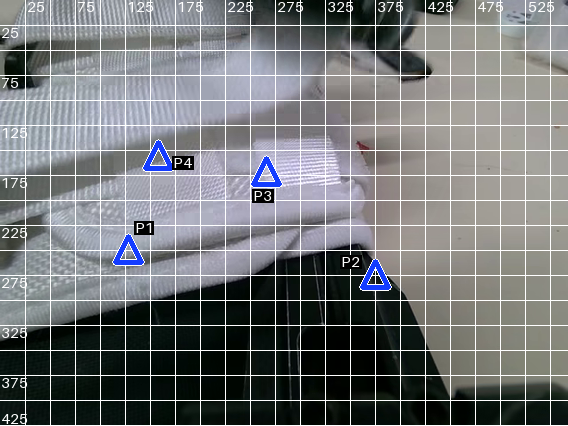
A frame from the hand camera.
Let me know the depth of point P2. about 7.0 cm
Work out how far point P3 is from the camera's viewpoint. about 7.6 cm
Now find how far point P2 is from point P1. about 5.0 cm
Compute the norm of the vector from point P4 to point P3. about 2.3 cm
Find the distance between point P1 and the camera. about 6.9 cm
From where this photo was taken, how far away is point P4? about 7.3 cm
